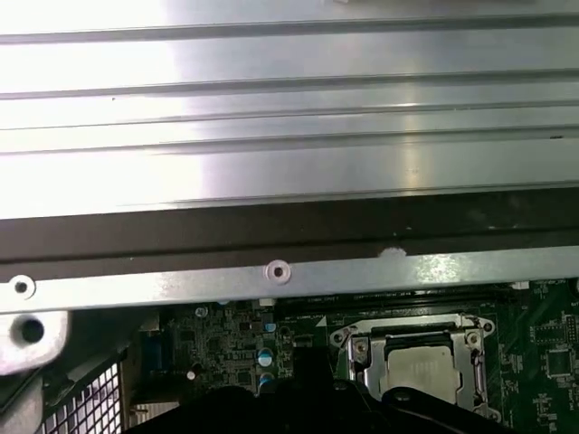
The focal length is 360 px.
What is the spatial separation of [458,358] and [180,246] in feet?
0.67

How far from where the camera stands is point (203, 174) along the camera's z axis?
236mm

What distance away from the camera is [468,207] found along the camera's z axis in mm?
71

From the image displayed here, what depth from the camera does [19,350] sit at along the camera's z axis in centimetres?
7.1

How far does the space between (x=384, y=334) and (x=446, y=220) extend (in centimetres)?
16.4

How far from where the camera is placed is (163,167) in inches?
9.27

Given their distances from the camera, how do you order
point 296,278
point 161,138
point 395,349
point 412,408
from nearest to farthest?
point 296,278
point 412,408
point 395,349
point 161,138

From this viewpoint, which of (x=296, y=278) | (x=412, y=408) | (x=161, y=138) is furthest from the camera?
(x=161, y=138)

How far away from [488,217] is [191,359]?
0.636ft

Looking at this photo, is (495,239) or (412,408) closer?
(495,239)

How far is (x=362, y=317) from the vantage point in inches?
8.63

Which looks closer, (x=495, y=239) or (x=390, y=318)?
(x=495, y=239)

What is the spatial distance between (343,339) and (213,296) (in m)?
0.17

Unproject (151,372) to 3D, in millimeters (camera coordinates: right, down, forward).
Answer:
(-79, 88, 207)

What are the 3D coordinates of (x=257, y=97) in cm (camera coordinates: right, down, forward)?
(-2.0, -8.3, 24.1)

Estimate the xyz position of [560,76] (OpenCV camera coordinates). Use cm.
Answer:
(19.3, -10.2, 25.2)

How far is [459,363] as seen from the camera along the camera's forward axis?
0.701ft

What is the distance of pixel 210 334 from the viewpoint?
0.22 meters

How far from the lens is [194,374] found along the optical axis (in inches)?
8.16

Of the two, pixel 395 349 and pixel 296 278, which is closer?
pixel 296 278

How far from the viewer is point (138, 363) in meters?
0.20

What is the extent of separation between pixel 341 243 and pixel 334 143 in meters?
0.18

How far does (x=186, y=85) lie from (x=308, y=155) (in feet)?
0.31
